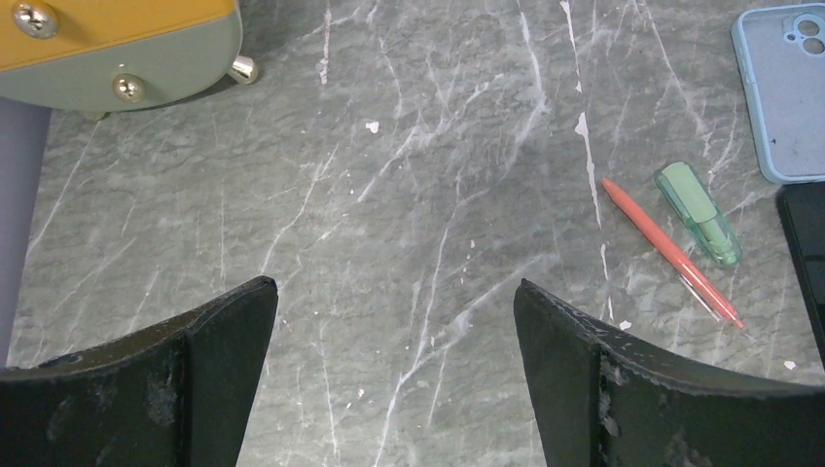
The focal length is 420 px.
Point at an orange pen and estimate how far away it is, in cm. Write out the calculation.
Location: (671, 252)
Edge pixels: (602, 178), (741, 327)
Apparent span = sqrt((741 - 602)^2 + (327 - 178)^2) = 204 px
Actual span: about 14.4 cm
Depth = focal length * actual span / apparent span = 420 * 14.4 / 204 = 29.6 cm
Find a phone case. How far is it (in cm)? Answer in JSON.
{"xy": [777, 33], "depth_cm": 34.7}
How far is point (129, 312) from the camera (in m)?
0.356
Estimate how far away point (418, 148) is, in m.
0.361
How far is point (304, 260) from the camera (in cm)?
34.9
